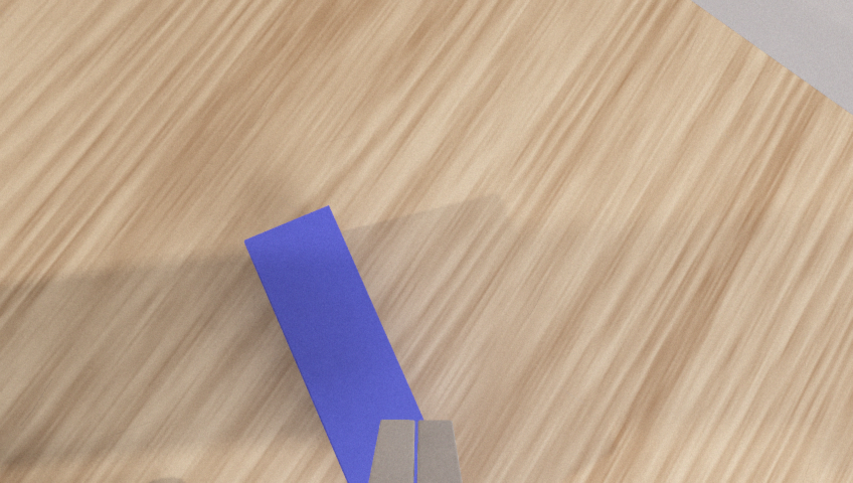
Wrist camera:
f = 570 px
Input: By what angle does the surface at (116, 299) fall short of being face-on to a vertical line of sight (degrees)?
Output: 0
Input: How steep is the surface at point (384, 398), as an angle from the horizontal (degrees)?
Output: 0
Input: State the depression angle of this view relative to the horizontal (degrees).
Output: 79
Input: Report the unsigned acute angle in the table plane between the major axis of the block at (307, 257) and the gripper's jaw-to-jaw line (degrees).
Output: 65
